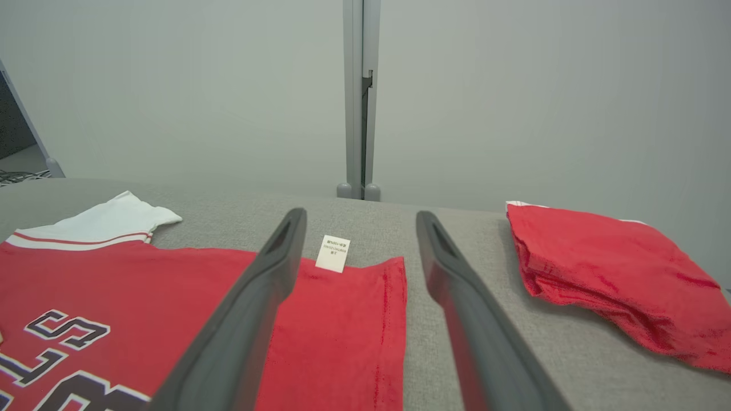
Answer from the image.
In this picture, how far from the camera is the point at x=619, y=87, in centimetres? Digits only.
50.0
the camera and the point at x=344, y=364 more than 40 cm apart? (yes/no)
no
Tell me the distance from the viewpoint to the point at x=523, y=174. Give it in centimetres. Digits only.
61.8
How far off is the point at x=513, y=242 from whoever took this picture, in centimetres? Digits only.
31.2
